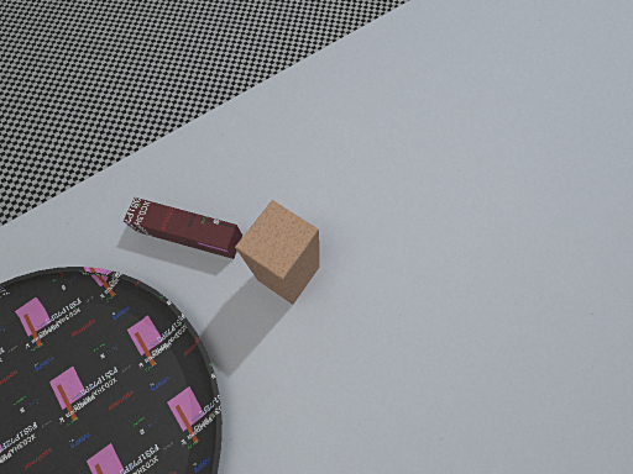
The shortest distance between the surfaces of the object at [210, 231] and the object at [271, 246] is 1.2 inches.
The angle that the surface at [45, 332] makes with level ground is 0°.
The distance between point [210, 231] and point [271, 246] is 4.0 inches.
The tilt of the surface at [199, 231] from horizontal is 0°.
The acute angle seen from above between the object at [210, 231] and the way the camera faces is 72°.
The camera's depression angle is 71°.
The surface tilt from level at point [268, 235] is 0°.
